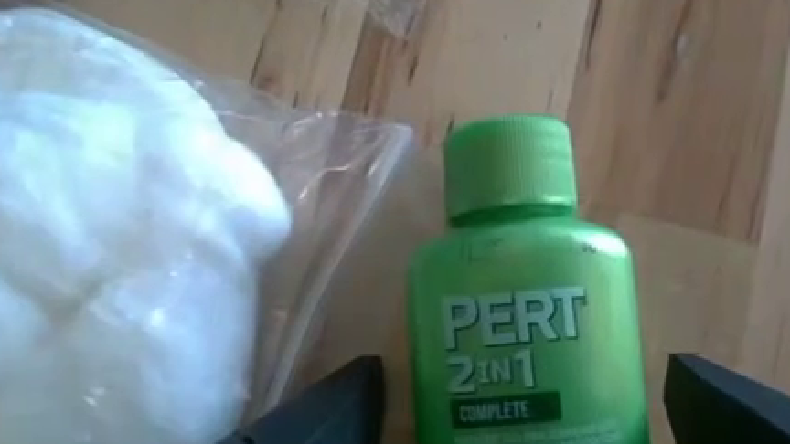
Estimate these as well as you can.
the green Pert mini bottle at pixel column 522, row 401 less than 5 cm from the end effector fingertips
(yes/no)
yes
